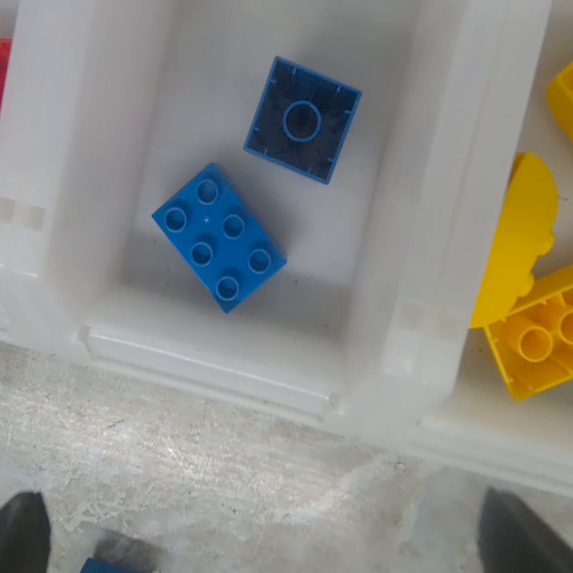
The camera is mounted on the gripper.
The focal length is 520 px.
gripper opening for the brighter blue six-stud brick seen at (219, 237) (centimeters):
3
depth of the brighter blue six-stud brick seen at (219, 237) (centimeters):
21
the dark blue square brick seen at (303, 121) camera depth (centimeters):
18
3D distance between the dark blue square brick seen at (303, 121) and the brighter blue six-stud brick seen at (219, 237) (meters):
0.06
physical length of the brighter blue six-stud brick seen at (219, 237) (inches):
2
